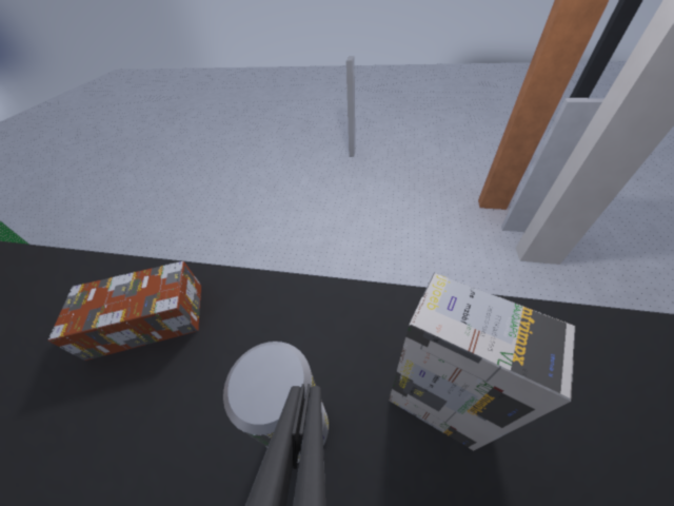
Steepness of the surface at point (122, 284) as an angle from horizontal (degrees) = 0
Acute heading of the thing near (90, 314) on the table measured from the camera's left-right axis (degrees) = 15
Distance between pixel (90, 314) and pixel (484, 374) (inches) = 14.9
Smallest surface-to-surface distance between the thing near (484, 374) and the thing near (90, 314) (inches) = 9.2
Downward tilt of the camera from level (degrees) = 48
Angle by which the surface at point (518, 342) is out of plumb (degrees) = 90
